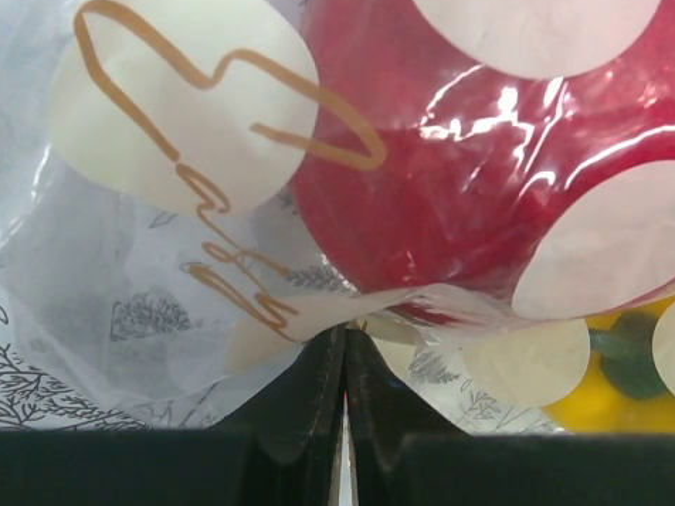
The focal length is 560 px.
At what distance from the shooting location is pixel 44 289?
0.119m

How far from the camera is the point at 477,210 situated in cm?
7.6

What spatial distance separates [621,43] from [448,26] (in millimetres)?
22

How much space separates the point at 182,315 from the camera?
133 millimetres

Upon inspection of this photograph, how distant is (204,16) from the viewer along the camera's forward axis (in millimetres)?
81

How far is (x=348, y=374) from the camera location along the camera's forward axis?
105 mm

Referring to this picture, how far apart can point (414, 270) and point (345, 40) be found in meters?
0.034

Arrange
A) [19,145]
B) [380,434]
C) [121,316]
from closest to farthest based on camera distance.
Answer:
1. [380,434]
2. [19,145]
3. [121,316]

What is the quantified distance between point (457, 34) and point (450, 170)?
17mm

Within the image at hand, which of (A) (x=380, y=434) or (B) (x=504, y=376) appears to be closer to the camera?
(A) (x=380, y=434)

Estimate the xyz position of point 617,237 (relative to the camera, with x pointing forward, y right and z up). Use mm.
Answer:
(78, 40, 2)

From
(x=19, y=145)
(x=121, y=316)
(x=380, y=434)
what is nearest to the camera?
(x=380, y=434)

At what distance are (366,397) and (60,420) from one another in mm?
84

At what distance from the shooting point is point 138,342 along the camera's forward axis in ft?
0.431

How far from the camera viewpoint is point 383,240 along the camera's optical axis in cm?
8.4

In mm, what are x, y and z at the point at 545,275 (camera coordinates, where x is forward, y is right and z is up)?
(82, 31, -3)

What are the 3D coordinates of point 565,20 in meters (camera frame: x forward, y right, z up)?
(0.068, 0.028, 0.029)

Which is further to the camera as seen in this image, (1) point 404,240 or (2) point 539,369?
(2) point 539,369

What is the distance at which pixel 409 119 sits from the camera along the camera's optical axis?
0.242 feet

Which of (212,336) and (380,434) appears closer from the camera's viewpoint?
(380,434)

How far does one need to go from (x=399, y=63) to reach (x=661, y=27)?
0.108 feet

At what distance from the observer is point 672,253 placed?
8.0cm
